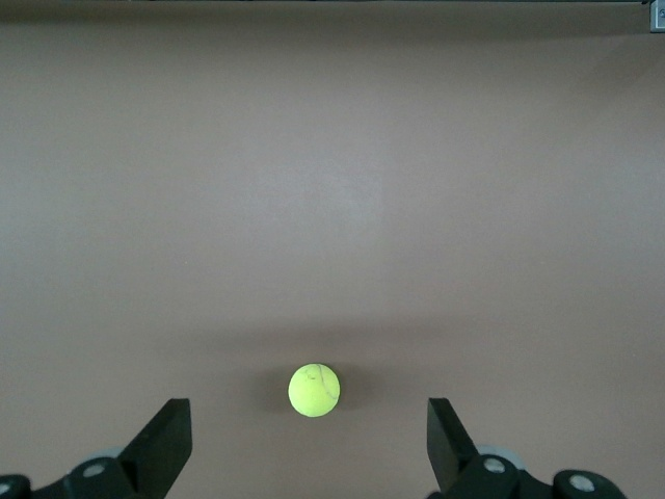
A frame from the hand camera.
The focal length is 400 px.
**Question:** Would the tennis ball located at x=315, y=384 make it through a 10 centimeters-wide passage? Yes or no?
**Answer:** yes

